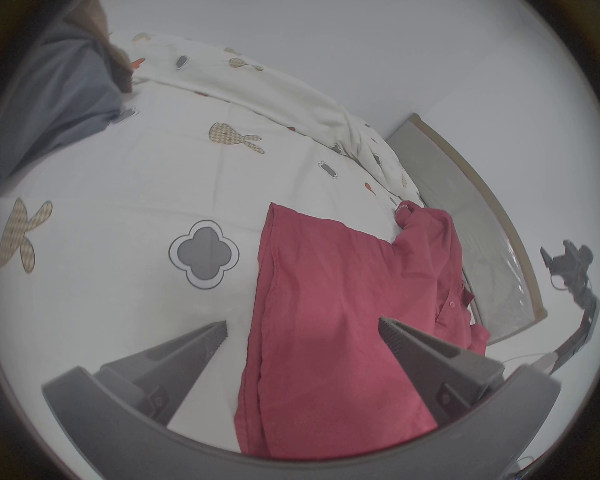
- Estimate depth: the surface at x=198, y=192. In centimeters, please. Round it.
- Its depth is about 12 cm.
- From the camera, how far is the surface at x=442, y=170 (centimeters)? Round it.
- Somewhere near 71 cm.
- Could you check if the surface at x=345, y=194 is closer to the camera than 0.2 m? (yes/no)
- No.
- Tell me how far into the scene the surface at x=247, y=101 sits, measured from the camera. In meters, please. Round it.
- Maybe 0.27 m.
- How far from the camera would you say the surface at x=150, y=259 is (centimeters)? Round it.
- Roughly 8 cm from the viewpoint.
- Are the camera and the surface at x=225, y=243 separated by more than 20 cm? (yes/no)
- No.
